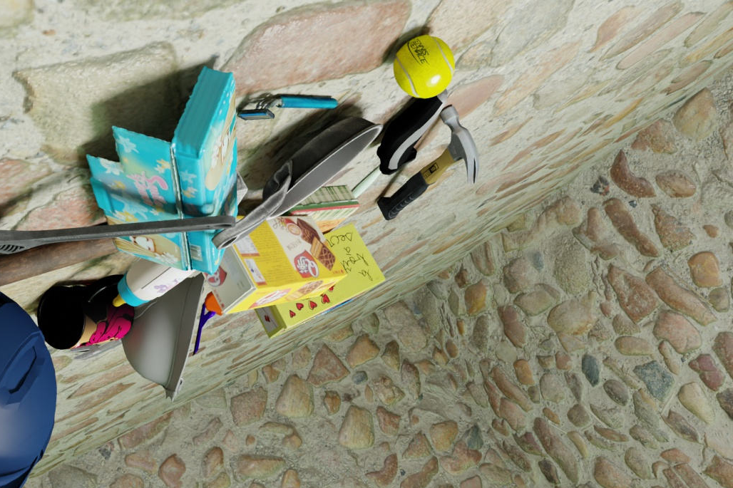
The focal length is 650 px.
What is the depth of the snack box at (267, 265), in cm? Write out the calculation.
Edge pixels: (208, 284), (329, 246)
Real size across the line of sight ≈ 17.2 cm
Size in the image = sqrt((329 - 208)^2 + (284 - 246)^2) = 127 px
Depth = focal length * real size / size in the image = 650 * 17.2 / 127 = 88.0 cm
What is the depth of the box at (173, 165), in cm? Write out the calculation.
Edge pixels: (203, 67), (203, 272)
Real size across the line of sight ≈ 20.0 cm
Size in the image = 272 - 67 = 205 px
Depth = focal length * real size / size in the image = 650 * 20.0 / 205 = 63.4 cm
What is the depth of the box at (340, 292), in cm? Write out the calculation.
Edge pixels: (255, 310), (369, 250)
Real size across the line of sight ≈ 21.7 cm
Size in the image = sqrt((369 - 255)^2 + (310 - 250)^2) = 129 px
Depth = focal length * real size / size in the image = 650 * 21.7 / 129 = 109.3 cm
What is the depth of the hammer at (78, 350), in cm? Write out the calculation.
Edge pixels: (29, 315), (116, 344)
Real size across the line of sight ≈ 14.6 cm
Size in the image = sqrt((116 - 29)^2 + (344 - 315)^2) = 92 px
Depth = focal length * real size / size in the image = 650 * 14.6 / 92 = 103.2 cm
